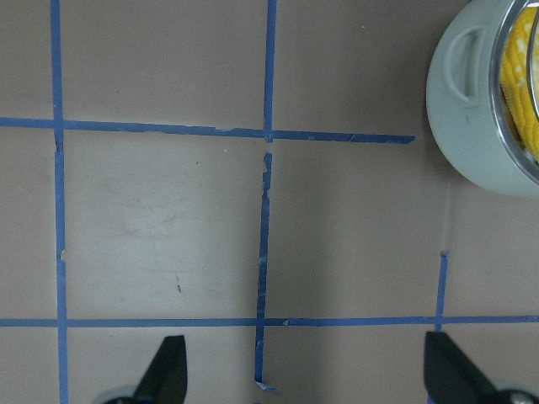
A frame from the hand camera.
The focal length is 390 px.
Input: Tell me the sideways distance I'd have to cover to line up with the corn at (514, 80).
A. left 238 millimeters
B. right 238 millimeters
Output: B
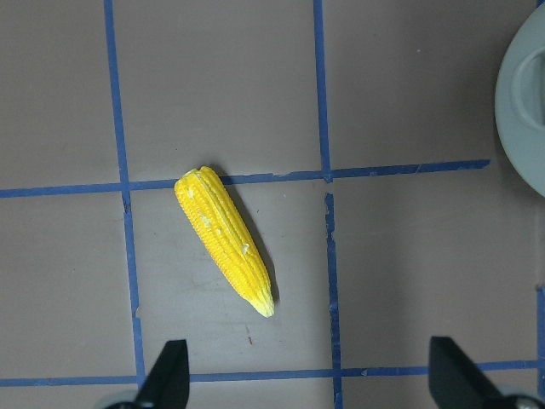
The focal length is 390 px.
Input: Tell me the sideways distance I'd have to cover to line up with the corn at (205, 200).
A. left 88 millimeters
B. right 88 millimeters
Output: A
